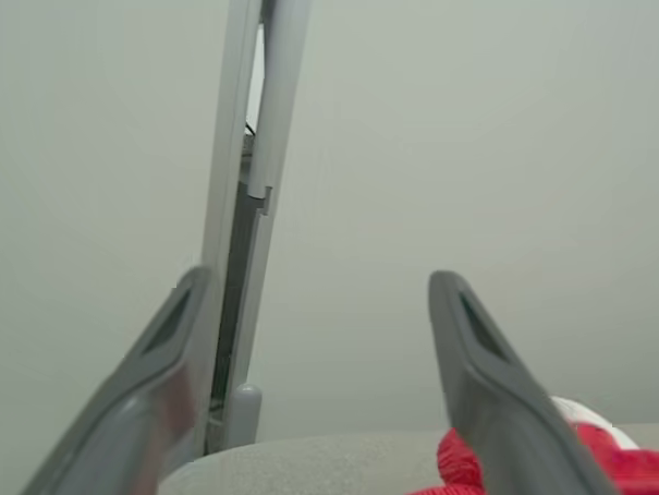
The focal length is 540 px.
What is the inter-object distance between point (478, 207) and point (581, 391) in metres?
0.436

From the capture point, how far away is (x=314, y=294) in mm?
679

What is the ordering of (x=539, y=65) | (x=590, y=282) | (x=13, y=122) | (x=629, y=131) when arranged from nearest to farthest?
(x=13, y=122) → (x=539, y=65) → (x=629, y=131) → (x=590, y=282)

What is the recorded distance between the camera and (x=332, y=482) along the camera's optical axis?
38.2cm

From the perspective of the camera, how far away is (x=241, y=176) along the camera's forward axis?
60.0 centimetres

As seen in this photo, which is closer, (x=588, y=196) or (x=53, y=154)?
(x=53, y=154)

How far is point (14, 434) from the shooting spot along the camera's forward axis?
23.53 inches

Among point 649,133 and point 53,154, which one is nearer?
point 53,154

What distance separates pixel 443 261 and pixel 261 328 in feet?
0.849

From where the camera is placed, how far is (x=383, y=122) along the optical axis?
62.7 centimetres

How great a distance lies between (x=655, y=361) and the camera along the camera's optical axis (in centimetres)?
95.5

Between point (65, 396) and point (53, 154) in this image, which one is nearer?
point (53, 154)

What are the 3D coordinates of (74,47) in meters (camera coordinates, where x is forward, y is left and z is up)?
(0.496, 0.238, 0.187)

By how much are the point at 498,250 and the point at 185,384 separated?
713 millimetres

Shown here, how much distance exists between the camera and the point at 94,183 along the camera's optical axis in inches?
21.29

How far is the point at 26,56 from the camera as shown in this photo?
48.5 centimetres

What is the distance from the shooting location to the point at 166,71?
530mm

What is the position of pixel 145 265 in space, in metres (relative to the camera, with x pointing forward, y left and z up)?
(0.587, 0.203, -0.020)

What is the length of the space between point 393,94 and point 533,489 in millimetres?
593

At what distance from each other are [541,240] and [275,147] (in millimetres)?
417

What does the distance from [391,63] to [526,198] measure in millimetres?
276

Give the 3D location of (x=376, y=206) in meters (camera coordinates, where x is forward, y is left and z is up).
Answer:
(0.662, -0.057, 0.051)

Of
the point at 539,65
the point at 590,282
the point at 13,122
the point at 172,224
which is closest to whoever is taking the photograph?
the point at 13,122
